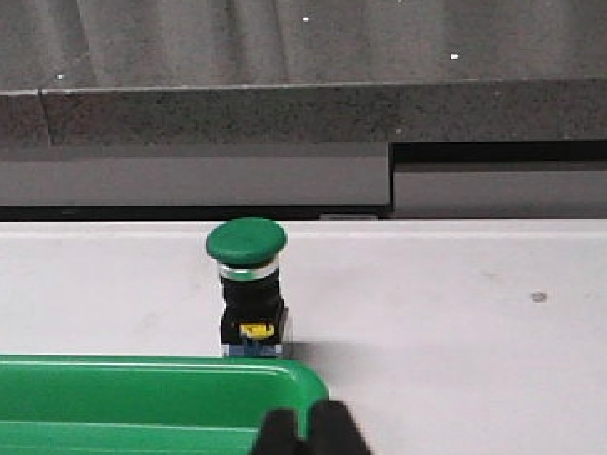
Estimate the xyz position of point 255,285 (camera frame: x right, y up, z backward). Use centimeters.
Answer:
(-2.3, -2.7, -38.5)

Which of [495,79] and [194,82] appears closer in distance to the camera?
[495,79]

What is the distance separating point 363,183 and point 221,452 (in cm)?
24.2

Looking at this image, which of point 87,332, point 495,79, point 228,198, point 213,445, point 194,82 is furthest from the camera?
point 228,198

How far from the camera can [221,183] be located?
1.867 ft

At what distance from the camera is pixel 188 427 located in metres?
0.384

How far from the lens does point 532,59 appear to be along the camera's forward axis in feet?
1.731

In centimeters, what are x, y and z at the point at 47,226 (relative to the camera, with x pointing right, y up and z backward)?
(-18.1, 0.1, -58.1)

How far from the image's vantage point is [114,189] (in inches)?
22.86

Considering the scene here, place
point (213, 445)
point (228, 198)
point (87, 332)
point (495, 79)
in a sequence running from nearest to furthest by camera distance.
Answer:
1. point (213, 445)
2. point (87, 332)
3. point (495, 79)
4. point (228, 198)

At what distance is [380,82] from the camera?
50.8cm

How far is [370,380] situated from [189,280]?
0.490 ft

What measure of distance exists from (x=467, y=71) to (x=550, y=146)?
75 mm

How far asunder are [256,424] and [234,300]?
0.058 metres

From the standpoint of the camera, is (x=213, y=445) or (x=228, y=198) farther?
(x=228, y=198)

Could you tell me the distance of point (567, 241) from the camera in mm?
516

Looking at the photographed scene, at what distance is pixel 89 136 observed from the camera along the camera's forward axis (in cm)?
54.7

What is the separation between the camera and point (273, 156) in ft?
1.813

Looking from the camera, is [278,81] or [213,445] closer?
[213,445]

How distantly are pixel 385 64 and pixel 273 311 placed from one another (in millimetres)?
219

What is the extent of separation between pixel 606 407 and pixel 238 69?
0.314 metres

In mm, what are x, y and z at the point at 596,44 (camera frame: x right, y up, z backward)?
(192, 120, -547)

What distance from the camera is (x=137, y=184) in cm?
57.6
